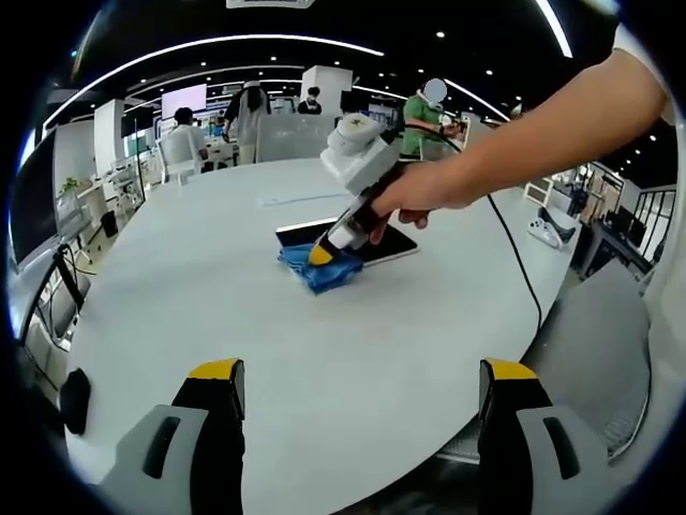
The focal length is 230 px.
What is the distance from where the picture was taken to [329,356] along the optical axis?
0.230 metres

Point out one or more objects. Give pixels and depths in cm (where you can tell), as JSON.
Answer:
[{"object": "blue cleaning cloth", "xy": [322, 269], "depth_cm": 32.1}, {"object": "white round table", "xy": [236, 300], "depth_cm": 27.9}, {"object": "dark rectangular mirror", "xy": [391, 245]}, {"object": "black cable", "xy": [516, 252]}]

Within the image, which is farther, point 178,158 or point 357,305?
point 178,158

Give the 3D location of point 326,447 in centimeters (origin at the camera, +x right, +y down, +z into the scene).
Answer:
(-2.5, 16.0, 14.8)

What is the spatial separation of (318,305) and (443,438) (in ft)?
0.717

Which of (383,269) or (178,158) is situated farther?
(178,158)

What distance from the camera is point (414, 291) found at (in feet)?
1.082

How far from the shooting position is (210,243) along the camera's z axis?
0.390m

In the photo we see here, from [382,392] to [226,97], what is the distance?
6538 mm

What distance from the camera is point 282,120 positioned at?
108.4 cm

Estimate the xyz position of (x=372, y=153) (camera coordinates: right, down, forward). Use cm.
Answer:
(1.7, -11.2, 21.6)

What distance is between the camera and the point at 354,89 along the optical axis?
472.4cm

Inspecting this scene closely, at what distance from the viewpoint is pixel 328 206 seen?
572 mm

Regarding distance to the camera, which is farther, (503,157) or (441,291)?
(441,291)

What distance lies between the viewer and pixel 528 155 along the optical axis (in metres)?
0.155

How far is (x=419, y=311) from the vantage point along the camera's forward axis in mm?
297

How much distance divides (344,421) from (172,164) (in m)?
2.599

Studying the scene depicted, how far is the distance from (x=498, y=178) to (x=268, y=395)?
314 millimetres
